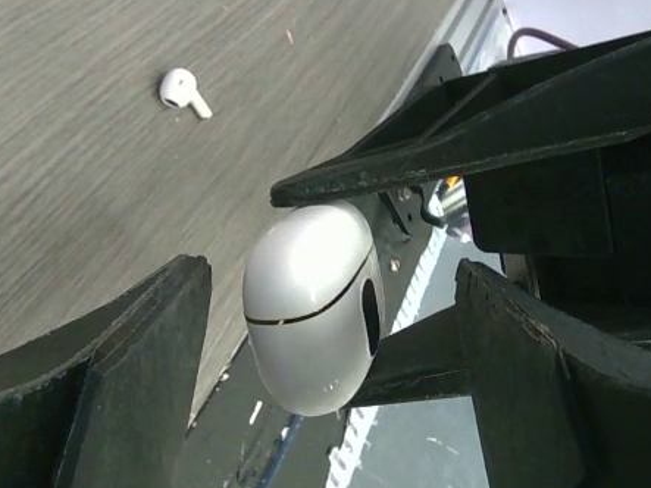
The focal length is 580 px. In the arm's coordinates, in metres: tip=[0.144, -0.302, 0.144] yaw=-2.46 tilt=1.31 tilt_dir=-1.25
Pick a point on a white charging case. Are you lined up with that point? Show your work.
White charging case: pixel (313, 327)
Where the gripper would land if lowered straight down: (330, 267)
Error right in the image ≈ -0.025 m
Error up in the image ≈ -0.016 m
Image right, in the arm's axes = (cos(yaw), sin(yaw)) = (cos(-2.46), sin(-2.46)) = (-0.777, -0.630)
Image up, in the arm's axes = (-sin(yaw), cos(yaw)) = (0.630, -0.777)
Move = error right × image right + error up × image up = -0.025 × (-0.777, -0.630) + (-0.016) × (0.630, -0.777) = (0.009, 0.028) m
New position = tip + move = (0.144, -0.302) + (0.009, 0.028) = (0.153, -0.274) m
Length of the move = √(0.009² + 0.028²) = 0.029 m
Lined up (within 0.02 m)? 0.029 ≥ 0.02, so no
